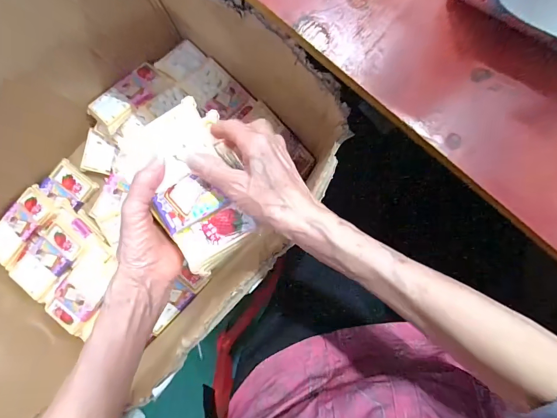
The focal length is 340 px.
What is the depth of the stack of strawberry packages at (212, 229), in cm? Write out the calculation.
Opposite edges: (155, 194), (222, 261)
True size ≈ 8.3 cm
Size in the image = sqrt((222 - 155)^2 + (261 - 194)^2) = 95 px
Distance = focal length * true size / size in the image = 340 * 8.3 / 95 = 29.7 cm
